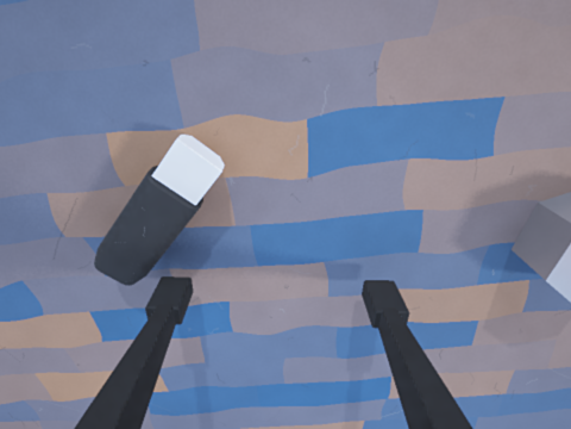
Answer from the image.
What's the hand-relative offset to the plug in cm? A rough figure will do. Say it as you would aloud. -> three centimetres left, then three centimetres up, then one centimetre back
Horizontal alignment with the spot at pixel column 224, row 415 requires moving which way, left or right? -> left
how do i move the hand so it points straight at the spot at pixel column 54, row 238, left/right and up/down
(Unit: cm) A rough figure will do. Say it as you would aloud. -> eight centimetres left, then two centimetres up
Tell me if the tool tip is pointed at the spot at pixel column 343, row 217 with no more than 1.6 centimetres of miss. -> no
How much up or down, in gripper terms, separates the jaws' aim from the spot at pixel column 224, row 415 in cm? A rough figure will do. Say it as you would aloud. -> nine centimetres down
